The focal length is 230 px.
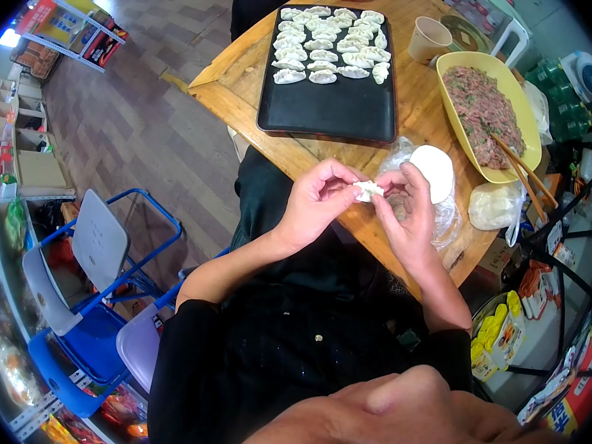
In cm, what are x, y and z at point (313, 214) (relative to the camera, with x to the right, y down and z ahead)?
(2.0, -0.9, 26.1)

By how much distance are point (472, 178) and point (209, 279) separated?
1.636ft

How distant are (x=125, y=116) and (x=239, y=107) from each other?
4.455ft

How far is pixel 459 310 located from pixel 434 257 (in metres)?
0.13

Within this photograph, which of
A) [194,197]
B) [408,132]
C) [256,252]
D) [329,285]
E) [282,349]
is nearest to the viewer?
[282,349]

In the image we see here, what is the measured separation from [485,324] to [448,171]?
2.439 ft

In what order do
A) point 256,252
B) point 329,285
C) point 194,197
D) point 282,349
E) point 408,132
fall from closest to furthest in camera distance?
1. point 282,349
2. point 256,252
3. point 408,132
4. point 329,285
5. point 194,197

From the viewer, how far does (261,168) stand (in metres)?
0.38

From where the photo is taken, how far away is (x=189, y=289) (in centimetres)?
34.1

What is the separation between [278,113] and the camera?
1.154 ft

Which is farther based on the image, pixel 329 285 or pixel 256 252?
pixel 329 285

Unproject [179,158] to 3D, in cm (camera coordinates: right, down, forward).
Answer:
(-61.3, -33.5, 105.7)

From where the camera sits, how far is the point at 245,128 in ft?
1.19

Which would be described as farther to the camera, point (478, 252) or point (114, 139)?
point (114, 139)

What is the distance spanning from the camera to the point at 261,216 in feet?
1.27

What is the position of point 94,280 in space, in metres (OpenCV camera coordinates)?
(-0.903, 0.258, 0.691)

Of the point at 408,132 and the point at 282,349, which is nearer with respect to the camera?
the point at 282,349

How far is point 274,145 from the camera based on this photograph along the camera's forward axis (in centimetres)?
36.0

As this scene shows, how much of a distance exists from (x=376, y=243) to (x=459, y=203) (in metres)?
0.18

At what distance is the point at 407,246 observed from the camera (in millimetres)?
251

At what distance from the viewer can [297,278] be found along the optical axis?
0.41 meters

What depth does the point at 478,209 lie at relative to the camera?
0.30 m

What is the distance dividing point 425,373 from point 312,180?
8.89 inches
